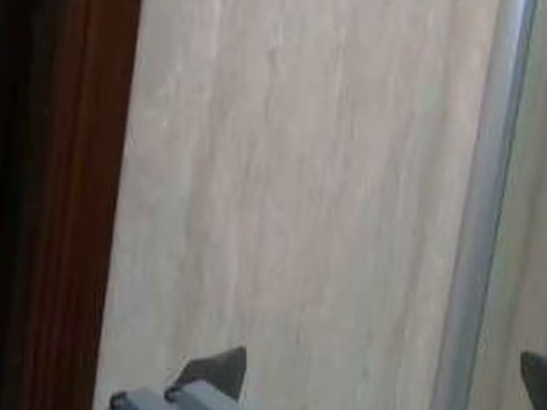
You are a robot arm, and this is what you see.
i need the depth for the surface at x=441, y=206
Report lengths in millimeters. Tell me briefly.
The surface at x=441, y=206 is at a depth of 847 mm.
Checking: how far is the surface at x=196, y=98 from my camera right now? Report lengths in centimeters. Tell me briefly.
The surface at x=196, y=98 lies at roughly 63.3 cm from the camera.
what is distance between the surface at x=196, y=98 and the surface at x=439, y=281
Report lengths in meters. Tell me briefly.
Taking depth into account, the surface at x=196, y=98 and the surface at x=439, y=281 are 0.440 m apart.
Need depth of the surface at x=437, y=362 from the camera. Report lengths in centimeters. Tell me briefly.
The distance between the lens and the surface at x=437, y=362 is 86.2 cm.
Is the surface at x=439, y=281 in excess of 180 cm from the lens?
nope
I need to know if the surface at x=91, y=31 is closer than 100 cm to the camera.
yep
